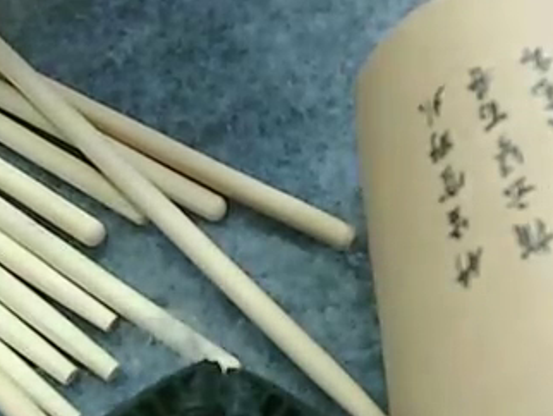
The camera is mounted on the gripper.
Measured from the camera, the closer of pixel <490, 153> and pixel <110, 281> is pixel <490, 153>.
